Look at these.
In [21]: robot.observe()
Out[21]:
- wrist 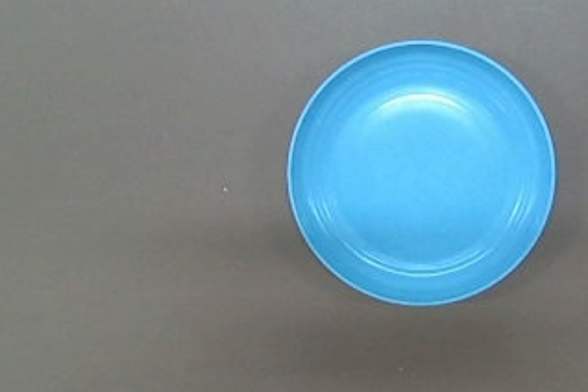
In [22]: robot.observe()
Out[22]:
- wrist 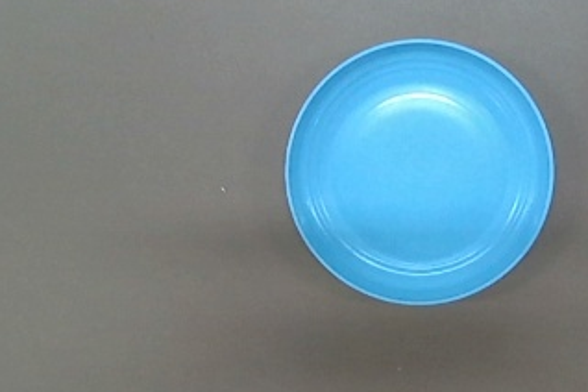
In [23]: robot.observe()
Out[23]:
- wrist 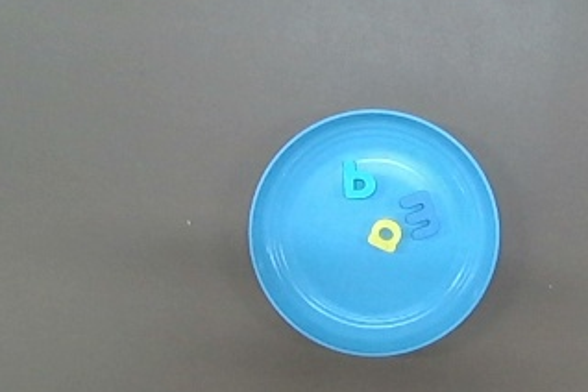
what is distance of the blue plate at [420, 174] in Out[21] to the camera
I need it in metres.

0.545

